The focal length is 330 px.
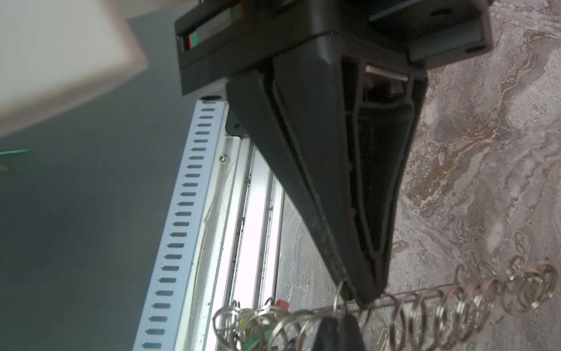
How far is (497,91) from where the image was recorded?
37.7cm

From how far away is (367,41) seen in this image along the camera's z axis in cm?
9.0

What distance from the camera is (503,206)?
0.327 metres

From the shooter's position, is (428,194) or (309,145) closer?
(309,145)

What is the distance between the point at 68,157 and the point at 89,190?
5.8 cm

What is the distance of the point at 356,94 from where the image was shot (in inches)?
3.50

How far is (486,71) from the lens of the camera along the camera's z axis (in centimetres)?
39.1

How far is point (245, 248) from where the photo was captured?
37.3 centimetres

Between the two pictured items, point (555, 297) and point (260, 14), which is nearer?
point (260, 14)

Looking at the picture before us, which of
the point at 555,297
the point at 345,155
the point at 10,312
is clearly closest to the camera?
the point at 345,155

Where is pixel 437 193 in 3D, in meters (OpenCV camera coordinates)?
(0.176, 0.018, 0.347)

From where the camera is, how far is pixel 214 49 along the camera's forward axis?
11.3 centimetres

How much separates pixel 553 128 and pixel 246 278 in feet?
1.274

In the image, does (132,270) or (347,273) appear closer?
(347,273)

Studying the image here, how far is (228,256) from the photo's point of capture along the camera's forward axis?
37.3 centimetres

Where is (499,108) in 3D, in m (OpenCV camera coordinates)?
(0.273, -0.077, 0.368)

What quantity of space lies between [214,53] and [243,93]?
0.72 inches

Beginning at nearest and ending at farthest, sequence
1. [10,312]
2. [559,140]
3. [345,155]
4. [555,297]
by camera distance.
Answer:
1. [345,155]
2. [555,297]
3. [559,140]
4. [10,312]

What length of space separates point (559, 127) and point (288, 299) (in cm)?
36.3

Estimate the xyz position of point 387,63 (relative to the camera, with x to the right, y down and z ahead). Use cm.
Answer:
(3.4, -3.3, 9.8)

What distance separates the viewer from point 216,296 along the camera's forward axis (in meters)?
0.360

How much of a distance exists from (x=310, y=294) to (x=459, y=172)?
20.6 centimetres

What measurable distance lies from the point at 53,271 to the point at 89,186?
0.292 feet
